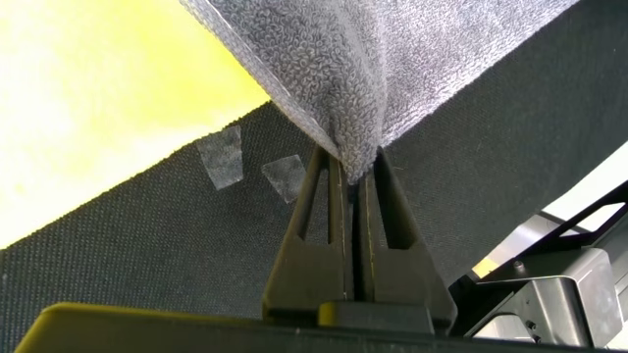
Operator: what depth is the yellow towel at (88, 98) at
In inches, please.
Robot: 4.4 inches.
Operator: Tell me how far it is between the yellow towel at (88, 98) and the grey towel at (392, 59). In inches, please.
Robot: 5.1 inches.
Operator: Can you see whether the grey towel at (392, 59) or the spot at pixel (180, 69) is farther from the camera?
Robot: The grey towel at (392, 59).
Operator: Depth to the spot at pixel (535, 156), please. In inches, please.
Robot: 9.8 inches.
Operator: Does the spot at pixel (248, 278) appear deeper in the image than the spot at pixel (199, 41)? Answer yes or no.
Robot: Yes.
